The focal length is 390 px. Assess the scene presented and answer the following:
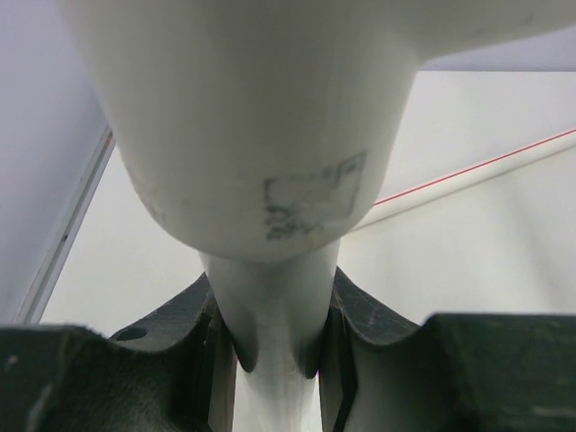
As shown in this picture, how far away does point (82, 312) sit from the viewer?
0.402 metres

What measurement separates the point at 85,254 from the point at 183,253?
0.115 meters

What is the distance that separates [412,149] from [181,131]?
0.521 metres

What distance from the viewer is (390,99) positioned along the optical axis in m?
0.051

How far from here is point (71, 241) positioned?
48.4cm

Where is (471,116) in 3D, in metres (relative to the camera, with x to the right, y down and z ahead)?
(0.271, -0.147, 0.566)

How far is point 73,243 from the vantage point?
480 mm

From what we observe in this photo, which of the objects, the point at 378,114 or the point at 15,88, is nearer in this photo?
the point at 378,114

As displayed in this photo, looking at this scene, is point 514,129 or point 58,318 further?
point 514,129

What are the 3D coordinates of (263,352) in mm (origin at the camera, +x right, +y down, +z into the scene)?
(-6, 31, 88)

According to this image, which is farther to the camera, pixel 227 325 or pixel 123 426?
pixel 227 325

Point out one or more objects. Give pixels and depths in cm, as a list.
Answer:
- elbow fitting (255, 125): 4.6 cm
- white pipe (277, 390): 10.8 cm

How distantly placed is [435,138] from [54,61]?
1.717 ft

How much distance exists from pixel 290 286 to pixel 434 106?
22.87 inches

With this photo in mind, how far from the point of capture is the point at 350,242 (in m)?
0.444

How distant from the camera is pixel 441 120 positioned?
56.2 centimetres

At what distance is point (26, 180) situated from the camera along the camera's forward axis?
0.462 metres

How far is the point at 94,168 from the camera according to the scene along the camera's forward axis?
1.845 feet
